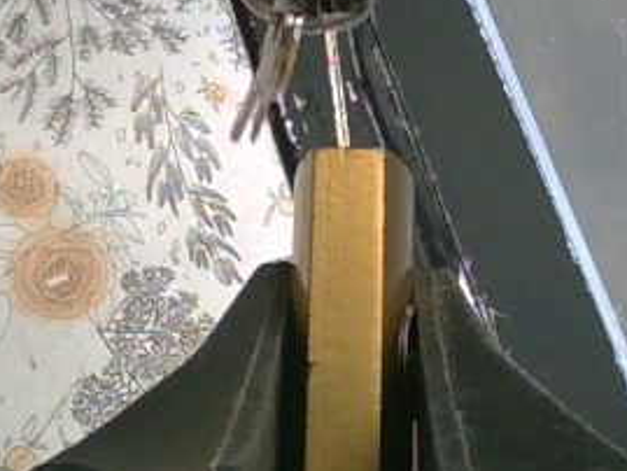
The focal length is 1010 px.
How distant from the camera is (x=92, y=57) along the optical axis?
465 millimetres

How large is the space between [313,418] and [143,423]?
25 mm

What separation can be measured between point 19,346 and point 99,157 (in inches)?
3.51

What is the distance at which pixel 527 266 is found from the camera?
478 mm

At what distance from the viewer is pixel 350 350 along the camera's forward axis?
0.112 m

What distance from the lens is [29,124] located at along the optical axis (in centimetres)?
44.7

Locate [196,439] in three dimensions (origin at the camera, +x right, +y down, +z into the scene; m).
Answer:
(-0.010, 0.017, 0.086)

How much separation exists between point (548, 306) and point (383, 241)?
1.235ft

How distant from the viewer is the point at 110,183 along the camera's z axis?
0.448 m

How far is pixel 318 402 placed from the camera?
0.365 feet

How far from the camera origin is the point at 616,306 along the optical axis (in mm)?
483

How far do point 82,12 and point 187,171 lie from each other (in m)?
0.092

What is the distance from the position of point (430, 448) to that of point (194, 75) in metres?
0.401

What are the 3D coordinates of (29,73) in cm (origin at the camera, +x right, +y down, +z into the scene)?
(-12.8, -7.4, 45.5)

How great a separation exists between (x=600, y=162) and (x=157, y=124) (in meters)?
0.224

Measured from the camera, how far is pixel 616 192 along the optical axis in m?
0.503

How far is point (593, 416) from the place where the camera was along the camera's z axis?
0.461 meters

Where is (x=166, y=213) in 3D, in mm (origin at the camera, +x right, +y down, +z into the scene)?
(-64, -10, 449)
